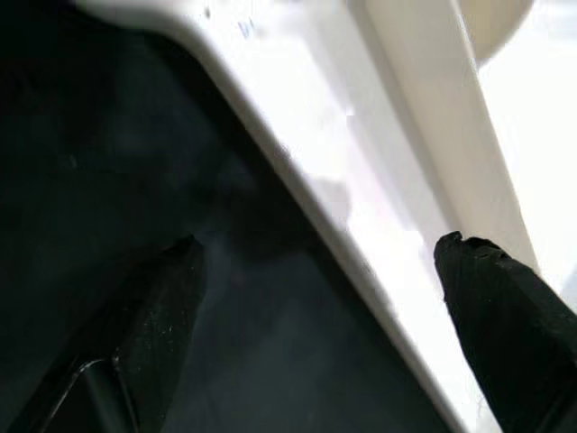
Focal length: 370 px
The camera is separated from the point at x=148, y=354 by 7 centimetres.
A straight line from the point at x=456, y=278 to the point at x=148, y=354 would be 7 centimetres long.
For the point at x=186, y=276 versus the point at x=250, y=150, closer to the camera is the point at x=186, y=276.
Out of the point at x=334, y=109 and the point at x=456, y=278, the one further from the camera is the point at x=334, y=109.
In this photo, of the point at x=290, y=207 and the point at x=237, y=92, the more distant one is the point at x=290, y=207.
